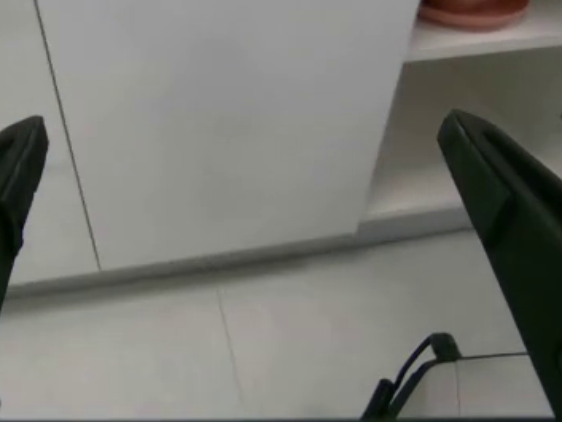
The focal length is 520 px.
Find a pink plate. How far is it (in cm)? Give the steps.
Pixel: (486, 18)
Opposite edges: (431, 21), (530, 1)
Size in pixels = √((530 − 431)² + (21 − 1)²) = 101 px
True size ≈ 13.3 cm
Depth = focal length × true size / size in pixels = 520 × 13.3 / 101 = 68.5 cm
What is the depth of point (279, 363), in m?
0.751
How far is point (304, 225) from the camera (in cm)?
75.4
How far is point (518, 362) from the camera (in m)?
0.755
